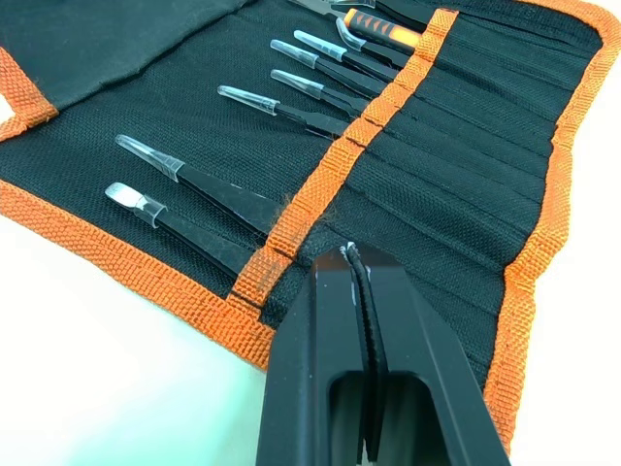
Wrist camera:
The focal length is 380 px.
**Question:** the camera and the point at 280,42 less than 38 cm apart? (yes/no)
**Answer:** Yes

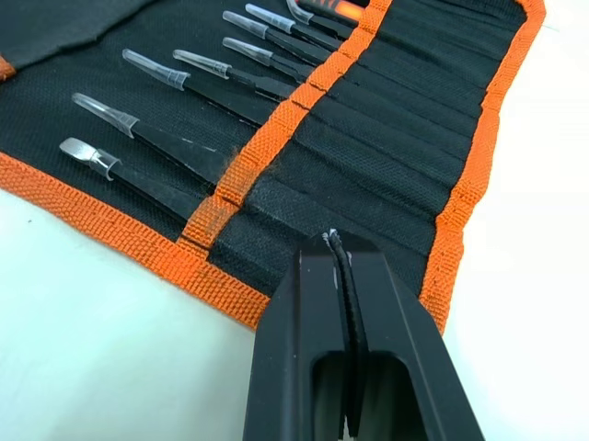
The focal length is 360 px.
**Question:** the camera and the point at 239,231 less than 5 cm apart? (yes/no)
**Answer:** No

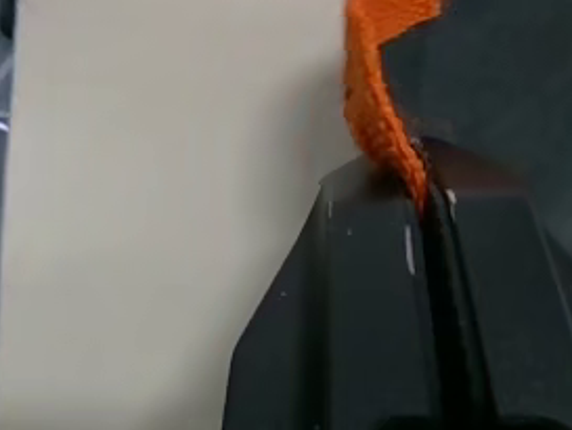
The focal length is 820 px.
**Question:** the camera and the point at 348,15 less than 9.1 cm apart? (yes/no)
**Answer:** No

